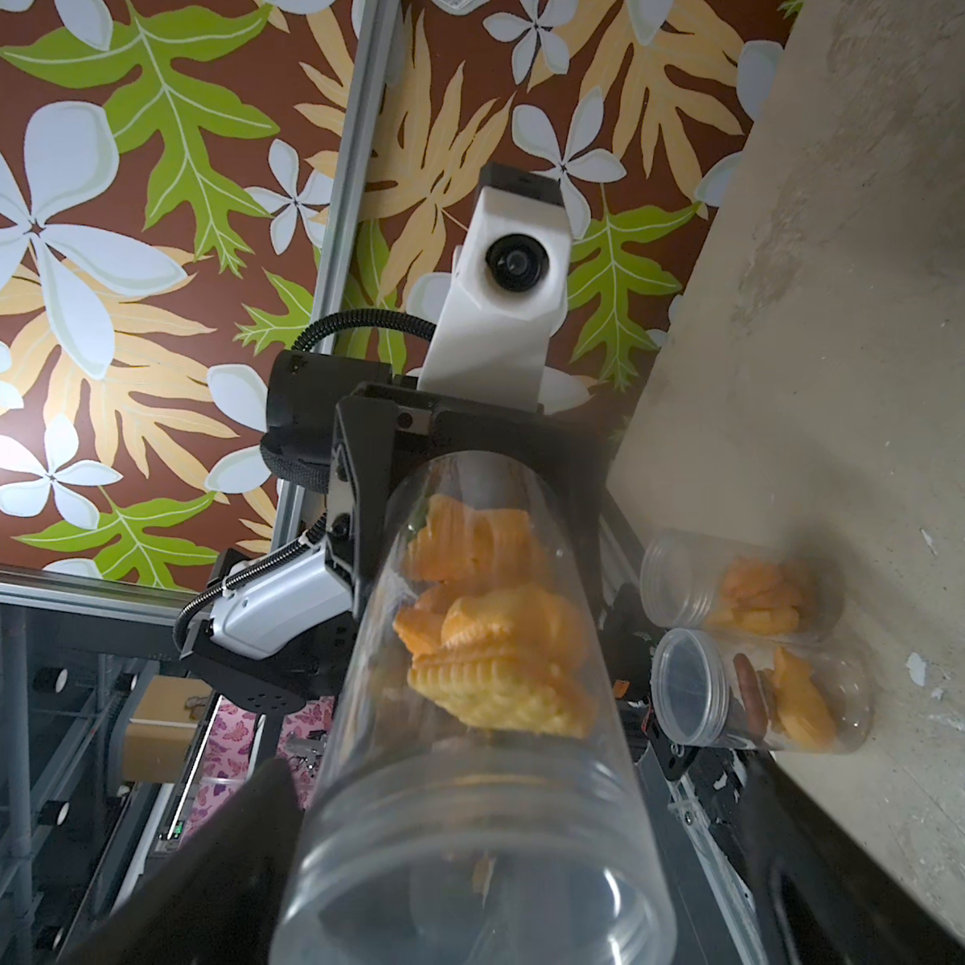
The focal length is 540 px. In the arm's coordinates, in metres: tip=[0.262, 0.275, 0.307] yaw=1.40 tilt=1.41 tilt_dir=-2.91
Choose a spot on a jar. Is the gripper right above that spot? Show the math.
Jar: at (746, 691)
Spot straight below the gripper: right of the picture
Gap right in the picture: about -0.162 m
Gap up in the picture: about 0.096 m
Picture right, in the arm's axes = (cos(yaw), sin(yaw)) = (cos(1.40), sin(1.40)) = (0.170, 0.985)
Picture up, in the arm's axes = (-sin(yaw), cos(yaw)) = (-0.985, 0.170)
Move = gap right * picture right + gap up * picture up = -0.162 * (0.170, 0.985) + 0.096 * (-0.985, 0.170) = (-0.122, -0.143) m
Goal = tip + move = (0.262, 0.275) + (-0.122, -0.143) = (0.140, 0.132) m
Distance to move = sqrt((-0.122)^2 + (-0.143)^2) = 0.188 m
Lined up (within 0.02 m)? 0.188 >= 0.02, so no
